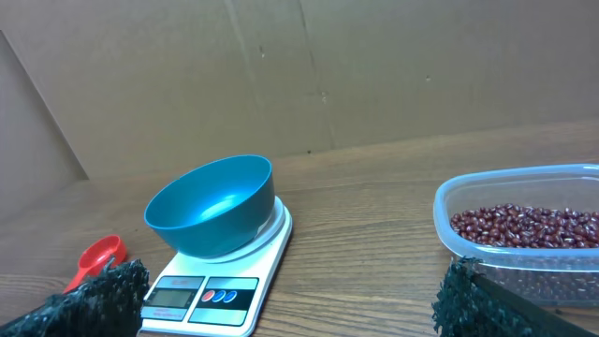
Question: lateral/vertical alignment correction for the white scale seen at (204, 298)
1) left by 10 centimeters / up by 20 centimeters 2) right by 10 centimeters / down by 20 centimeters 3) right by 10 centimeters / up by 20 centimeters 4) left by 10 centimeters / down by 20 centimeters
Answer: 4)

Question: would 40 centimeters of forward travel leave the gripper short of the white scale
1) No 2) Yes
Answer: 1)

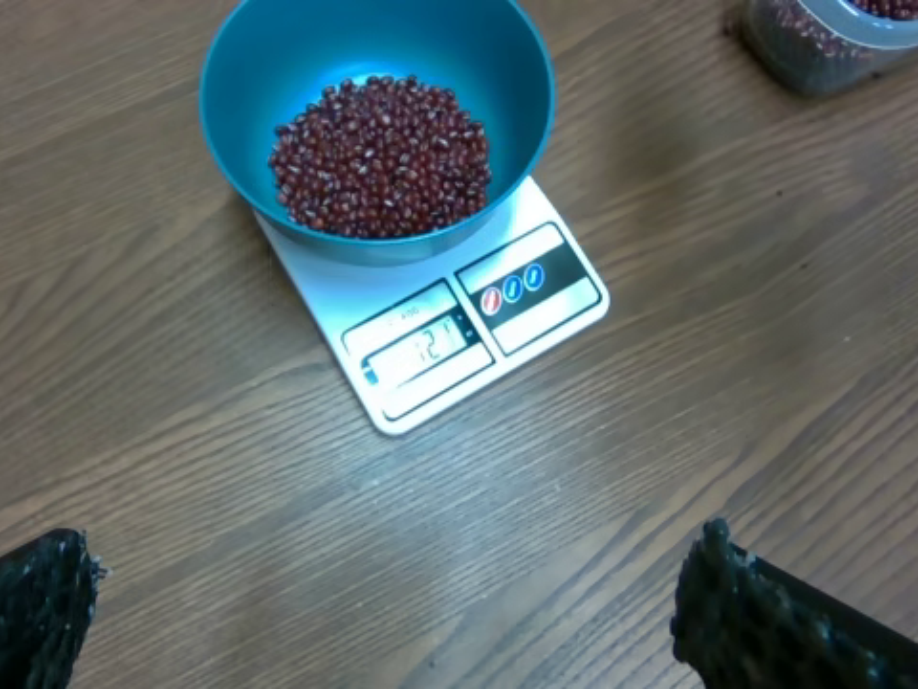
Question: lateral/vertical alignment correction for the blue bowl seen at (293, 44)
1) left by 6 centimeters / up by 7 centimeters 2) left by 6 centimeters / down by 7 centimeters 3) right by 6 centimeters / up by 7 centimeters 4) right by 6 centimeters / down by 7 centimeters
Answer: 1)

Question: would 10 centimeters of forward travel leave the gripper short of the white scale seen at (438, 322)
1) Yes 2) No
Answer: 1)

